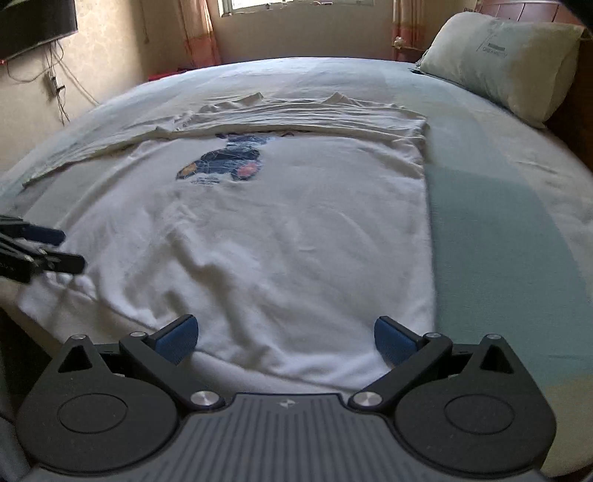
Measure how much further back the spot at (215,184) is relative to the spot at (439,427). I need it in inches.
8.8 in

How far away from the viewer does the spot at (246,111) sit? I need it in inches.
16.8 in

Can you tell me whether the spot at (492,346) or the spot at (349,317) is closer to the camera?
the spot at (492,346)

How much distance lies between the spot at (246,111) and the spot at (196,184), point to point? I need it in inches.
9.3 in

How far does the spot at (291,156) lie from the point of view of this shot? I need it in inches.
11.4 in

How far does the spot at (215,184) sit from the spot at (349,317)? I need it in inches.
7.4 in

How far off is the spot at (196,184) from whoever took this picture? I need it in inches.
10.7 in

